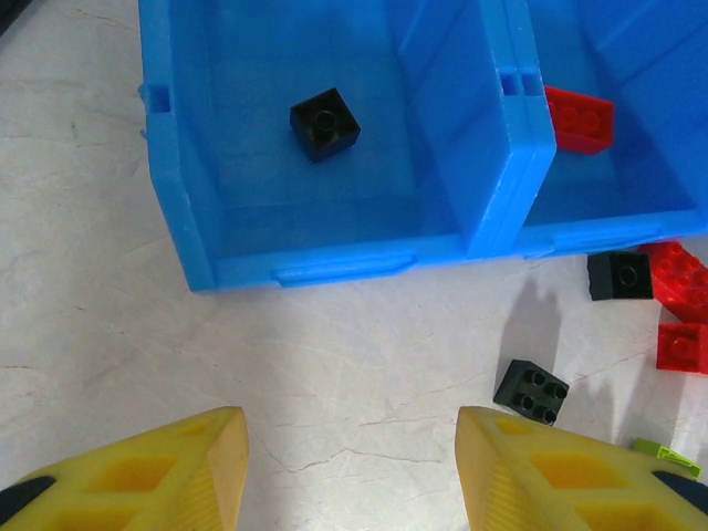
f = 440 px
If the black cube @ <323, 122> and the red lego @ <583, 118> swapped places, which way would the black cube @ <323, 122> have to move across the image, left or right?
right
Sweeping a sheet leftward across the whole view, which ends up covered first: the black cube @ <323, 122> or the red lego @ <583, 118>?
the red lego
